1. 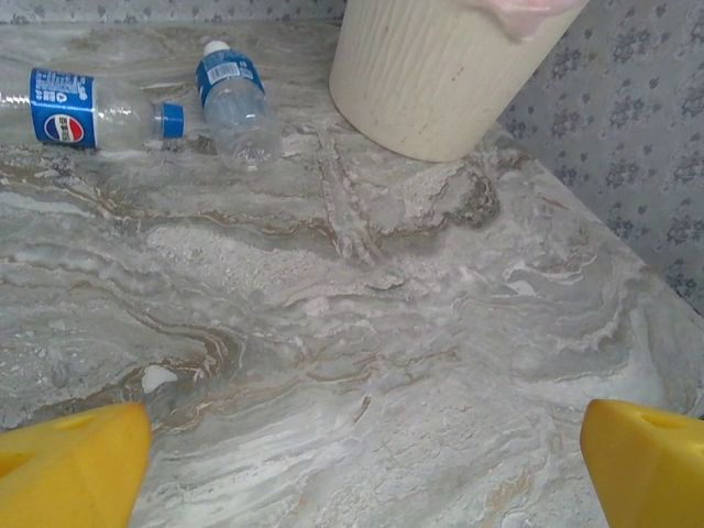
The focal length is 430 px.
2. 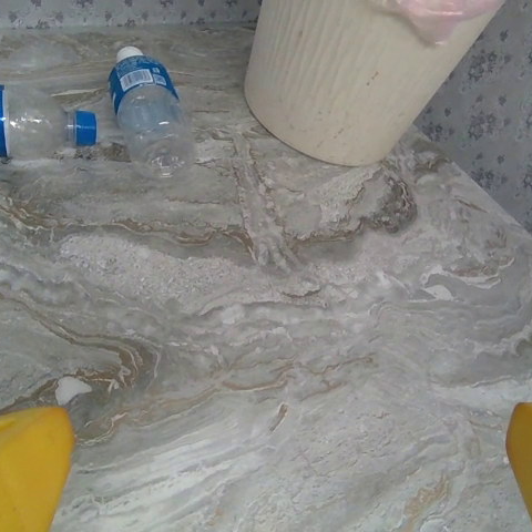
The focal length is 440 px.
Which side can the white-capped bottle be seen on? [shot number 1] left
